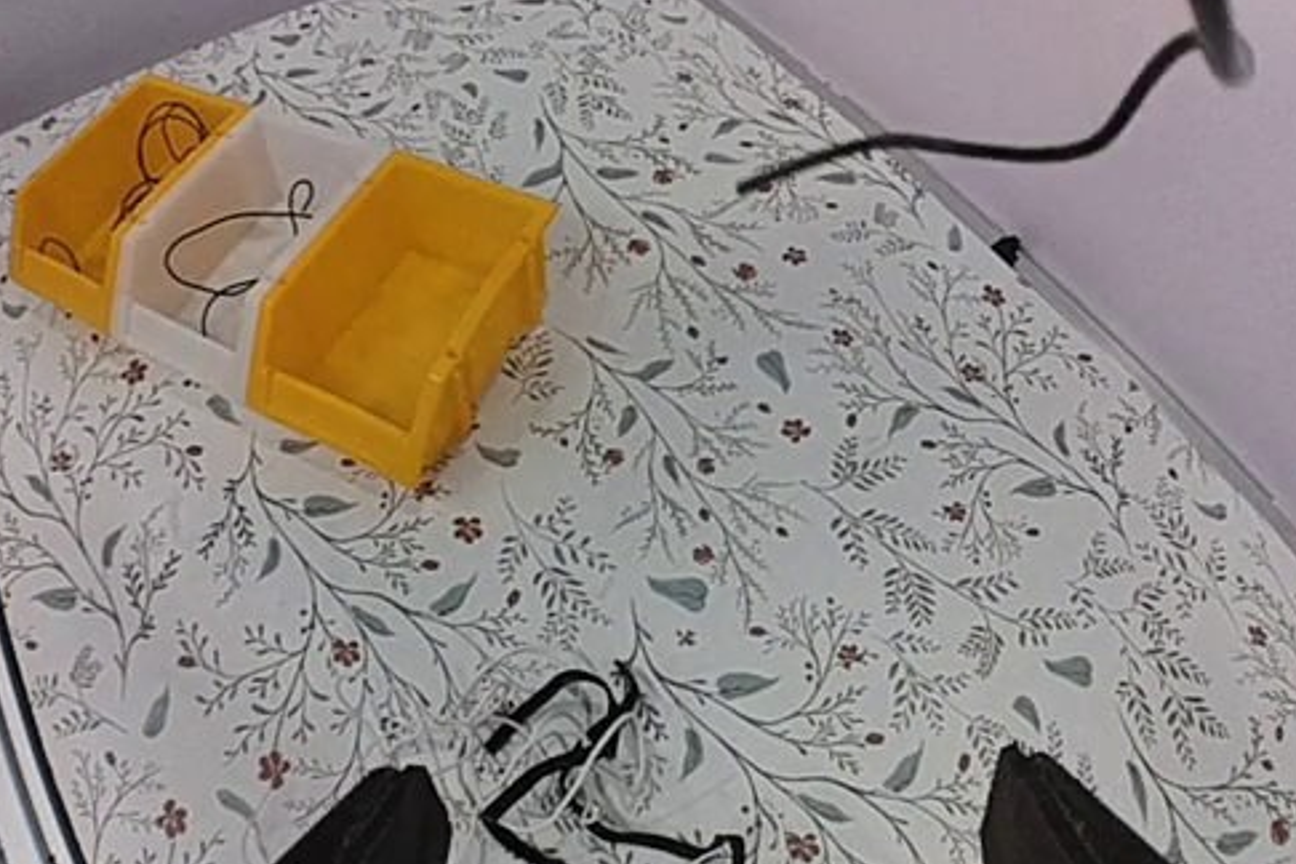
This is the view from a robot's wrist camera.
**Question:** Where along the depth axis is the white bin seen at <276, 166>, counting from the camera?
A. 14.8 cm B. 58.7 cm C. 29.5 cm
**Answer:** B

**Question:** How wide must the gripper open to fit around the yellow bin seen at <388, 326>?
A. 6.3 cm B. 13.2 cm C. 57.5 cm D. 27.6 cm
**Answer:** B

